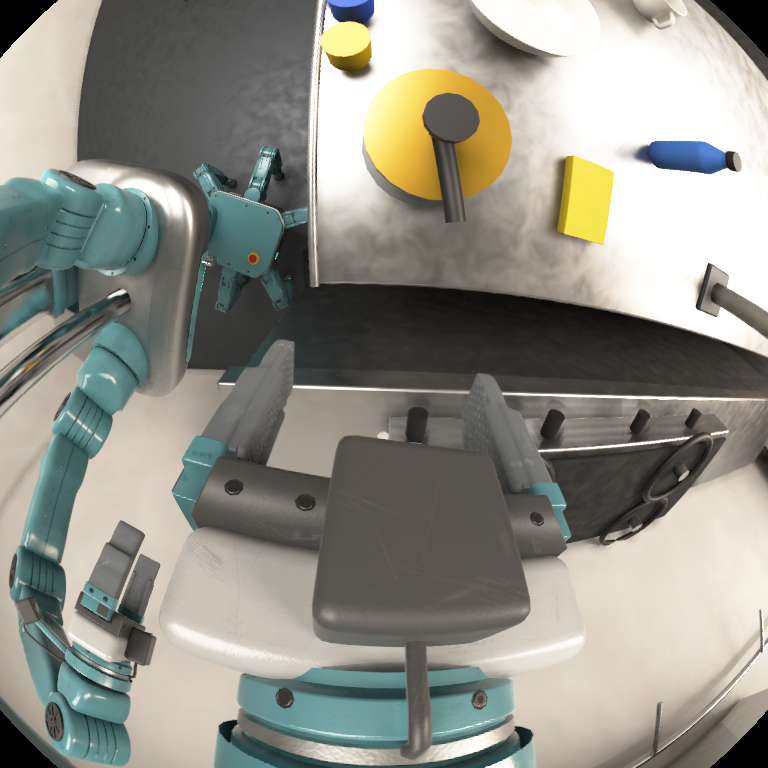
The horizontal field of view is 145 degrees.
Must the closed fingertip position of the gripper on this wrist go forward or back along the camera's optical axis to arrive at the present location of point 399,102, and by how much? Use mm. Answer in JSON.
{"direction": "forward", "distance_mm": 71}

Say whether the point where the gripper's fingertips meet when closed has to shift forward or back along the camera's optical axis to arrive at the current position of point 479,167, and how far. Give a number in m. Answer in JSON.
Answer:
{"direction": "forward", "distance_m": 0.112}

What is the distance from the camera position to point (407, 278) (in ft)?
1.564

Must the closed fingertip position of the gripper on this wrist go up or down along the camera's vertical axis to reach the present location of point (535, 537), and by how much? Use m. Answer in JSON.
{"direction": "down", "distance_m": 0.042}

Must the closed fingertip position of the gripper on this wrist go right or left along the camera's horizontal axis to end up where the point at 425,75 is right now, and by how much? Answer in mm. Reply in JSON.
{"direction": "right", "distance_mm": 46}

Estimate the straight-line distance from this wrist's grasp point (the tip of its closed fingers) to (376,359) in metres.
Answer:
0.527

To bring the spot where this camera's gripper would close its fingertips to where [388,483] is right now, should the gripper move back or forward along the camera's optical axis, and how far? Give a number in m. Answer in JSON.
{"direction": "back", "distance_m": 0.111}

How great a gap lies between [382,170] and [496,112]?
0.155m

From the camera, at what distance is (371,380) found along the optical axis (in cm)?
57.5

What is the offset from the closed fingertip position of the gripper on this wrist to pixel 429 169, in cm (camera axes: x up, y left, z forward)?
(23.5, -5.1, 11.7)

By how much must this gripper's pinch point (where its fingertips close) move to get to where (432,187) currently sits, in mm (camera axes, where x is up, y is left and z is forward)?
(217, -54, 129)

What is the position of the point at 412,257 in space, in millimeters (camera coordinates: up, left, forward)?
(203, -46, 456)

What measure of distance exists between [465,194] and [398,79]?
0.526 feet

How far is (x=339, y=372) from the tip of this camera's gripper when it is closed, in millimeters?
445

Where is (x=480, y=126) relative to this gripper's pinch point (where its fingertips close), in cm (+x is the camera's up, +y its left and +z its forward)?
(28.5, -10.8, 8.3)

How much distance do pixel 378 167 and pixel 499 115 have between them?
0.518ft

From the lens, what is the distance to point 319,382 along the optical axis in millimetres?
563

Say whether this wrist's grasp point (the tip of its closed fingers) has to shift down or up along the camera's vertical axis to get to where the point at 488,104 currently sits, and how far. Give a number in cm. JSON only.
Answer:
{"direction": "up", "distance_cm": 31.1}

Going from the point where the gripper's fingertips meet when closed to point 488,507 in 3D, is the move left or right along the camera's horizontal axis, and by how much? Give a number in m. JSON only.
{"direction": "right", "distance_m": 0.018}

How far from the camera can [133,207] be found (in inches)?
11.06
